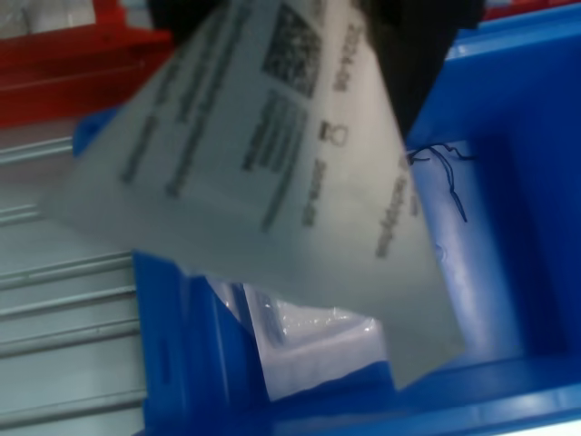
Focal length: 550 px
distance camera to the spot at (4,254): 343 millimetres
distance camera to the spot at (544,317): 309 millimetres
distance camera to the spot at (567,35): 226 millimetres
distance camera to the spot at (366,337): 276 millimetres
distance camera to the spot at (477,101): 279 millimetres
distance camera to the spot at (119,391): 319 millimetres
